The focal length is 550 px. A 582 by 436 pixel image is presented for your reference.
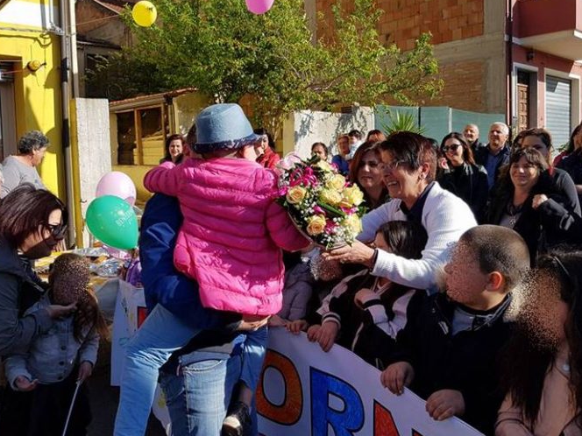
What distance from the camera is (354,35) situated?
1159 centimetres

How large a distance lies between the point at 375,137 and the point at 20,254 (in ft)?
13.8

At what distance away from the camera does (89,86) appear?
16.2m

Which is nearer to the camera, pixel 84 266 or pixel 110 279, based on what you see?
pixel 84 266

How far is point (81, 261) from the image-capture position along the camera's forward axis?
288 centimetres

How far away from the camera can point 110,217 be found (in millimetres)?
3892

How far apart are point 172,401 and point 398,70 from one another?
1107 centimetres

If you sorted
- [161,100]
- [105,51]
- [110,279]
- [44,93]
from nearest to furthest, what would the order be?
1. [110,279]
2. [44,93]
3. [161,100]
4. [105,51]

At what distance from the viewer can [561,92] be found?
15.9 meters

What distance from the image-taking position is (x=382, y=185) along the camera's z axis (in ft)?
12.6

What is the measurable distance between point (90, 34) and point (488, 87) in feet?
45.5

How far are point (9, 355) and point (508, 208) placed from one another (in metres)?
3.45

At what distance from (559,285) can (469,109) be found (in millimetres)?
13621

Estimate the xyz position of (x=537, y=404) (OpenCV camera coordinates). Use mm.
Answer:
(778, 587, 1754)

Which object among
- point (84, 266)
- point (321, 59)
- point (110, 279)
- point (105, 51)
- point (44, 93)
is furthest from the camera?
point (105, 51)

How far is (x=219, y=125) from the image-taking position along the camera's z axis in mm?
2090

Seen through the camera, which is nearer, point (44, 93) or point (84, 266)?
point (84, 266)

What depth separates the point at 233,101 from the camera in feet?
39.5

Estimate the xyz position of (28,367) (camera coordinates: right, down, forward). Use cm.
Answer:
(-126, 72, 264)

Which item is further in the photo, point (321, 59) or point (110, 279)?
point (321, 59)

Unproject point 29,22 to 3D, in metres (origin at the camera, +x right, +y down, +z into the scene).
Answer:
(-4.31, -3.22, 8.98)

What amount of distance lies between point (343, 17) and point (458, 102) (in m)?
3.98

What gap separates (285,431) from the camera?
2.77 meters
